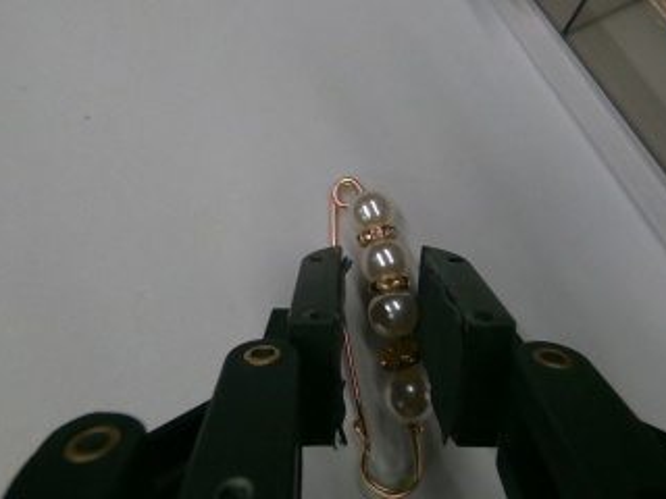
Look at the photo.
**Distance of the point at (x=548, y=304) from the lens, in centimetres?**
approx. 11.1 centimetres

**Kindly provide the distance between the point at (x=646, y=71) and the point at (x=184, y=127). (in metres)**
approx. 0.121 metres

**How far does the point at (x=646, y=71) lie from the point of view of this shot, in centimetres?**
approx. 11.1 centimetres

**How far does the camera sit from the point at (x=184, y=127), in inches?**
approx. 5.0 inches

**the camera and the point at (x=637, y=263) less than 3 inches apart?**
no

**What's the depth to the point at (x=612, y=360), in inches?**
approx. 4.2 inches

